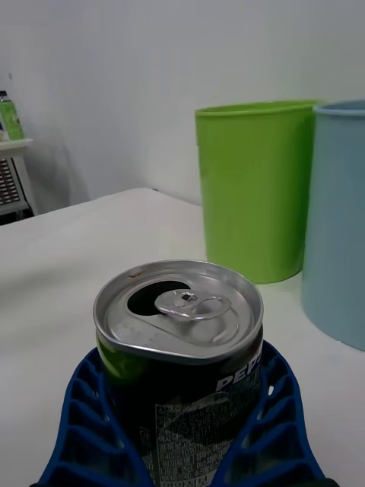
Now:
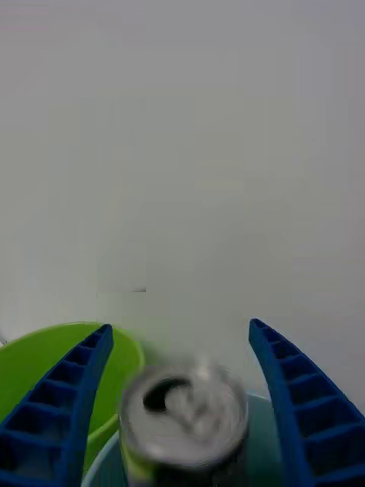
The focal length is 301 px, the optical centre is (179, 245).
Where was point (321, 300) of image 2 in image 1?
out of view
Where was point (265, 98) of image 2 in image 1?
out of view
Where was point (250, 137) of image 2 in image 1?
out of view
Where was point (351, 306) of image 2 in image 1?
out of view
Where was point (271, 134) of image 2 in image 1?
out of view
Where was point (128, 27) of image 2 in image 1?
out of view
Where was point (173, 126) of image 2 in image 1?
out of view
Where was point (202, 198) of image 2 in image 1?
out of view
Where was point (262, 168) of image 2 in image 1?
out of view
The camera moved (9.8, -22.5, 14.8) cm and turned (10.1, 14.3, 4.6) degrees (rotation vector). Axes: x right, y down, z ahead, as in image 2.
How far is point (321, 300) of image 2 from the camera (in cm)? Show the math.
Match in image 1: out of view, so can't triangulate
Estimated depth ≈ 19.5 cm
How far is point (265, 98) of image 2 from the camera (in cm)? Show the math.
Match in image 1: out of view, so can't triangulate
Estimated depth ≈ 17.9 cm
